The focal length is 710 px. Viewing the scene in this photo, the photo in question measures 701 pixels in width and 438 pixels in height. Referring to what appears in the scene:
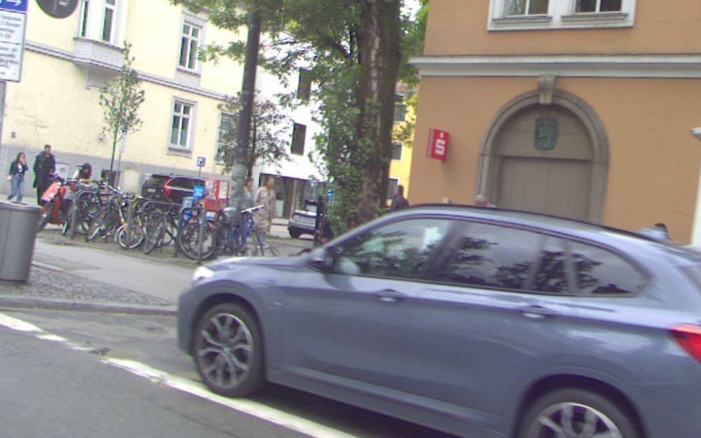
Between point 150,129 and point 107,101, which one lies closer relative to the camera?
point 107,101

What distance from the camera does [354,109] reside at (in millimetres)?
10844

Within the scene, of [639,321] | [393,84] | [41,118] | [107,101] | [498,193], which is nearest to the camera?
[639,321]

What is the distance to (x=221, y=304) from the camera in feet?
18.6

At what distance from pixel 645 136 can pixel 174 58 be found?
995 inches

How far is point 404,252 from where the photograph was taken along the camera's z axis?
6.22 m

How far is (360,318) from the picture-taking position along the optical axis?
4.69 metres

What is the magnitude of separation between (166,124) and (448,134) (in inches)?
818

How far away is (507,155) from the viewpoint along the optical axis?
16353 millimetres

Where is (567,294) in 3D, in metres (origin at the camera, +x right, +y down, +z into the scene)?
(1.26, 0.42, 4.04)

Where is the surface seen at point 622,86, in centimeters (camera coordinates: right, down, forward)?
(579, -269, 1473)

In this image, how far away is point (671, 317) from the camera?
3.71 m

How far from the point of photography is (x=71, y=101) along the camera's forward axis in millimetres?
30333

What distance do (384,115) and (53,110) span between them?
22.8 metres

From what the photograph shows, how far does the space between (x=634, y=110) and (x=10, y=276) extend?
11.9m

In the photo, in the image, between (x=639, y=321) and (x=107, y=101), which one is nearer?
(x=639, y=321)

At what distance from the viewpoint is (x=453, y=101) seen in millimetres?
17096

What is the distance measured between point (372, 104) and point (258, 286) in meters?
6.12

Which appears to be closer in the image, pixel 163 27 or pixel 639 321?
pixel 639 321

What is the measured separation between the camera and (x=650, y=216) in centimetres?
1429

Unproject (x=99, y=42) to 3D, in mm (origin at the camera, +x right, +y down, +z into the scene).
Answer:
(-10374, -7054, 30408)

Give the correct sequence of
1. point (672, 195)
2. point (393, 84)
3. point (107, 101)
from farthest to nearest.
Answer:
point (107, 101) → point (672, 195) → point (393, 84)

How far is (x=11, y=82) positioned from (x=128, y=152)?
82.6 feet
